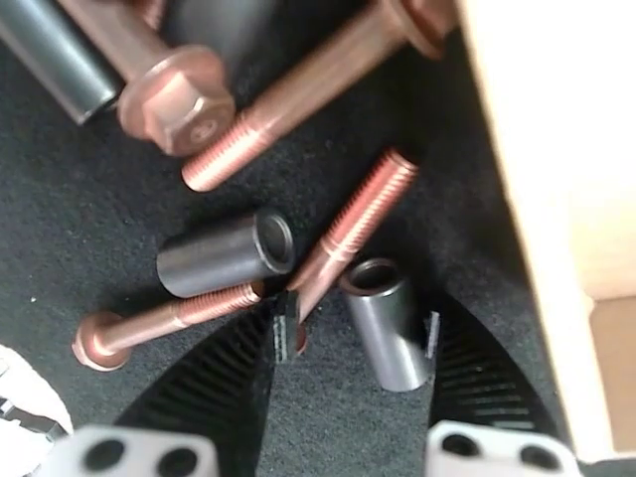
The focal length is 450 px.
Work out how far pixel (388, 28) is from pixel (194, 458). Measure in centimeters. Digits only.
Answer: 8.9
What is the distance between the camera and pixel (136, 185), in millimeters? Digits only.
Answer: 139
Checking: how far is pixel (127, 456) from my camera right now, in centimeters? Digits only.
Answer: 7.5
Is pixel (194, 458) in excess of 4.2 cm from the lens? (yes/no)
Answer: yes
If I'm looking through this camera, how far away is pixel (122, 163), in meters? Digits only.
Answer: 0.136
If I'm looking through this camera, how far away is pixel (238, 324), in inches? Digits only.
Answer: 4.4
